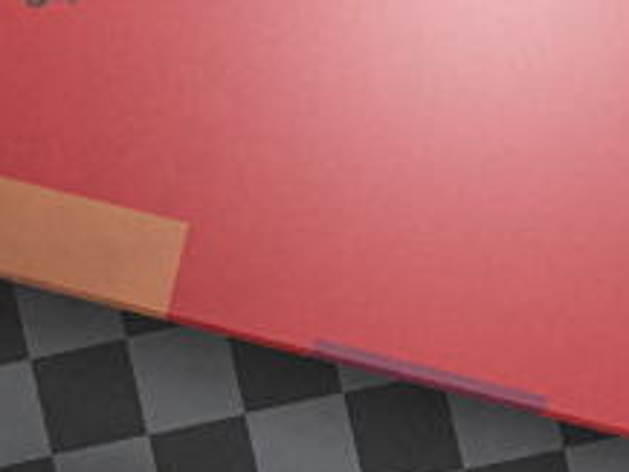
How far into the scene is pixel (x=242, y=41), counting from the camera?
about 4.4 in
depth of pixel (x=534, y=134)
about 4.6 in
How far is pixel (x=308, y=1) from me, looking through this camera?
about 4.5 in
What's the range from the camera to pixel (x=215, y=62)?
about 4.4 in
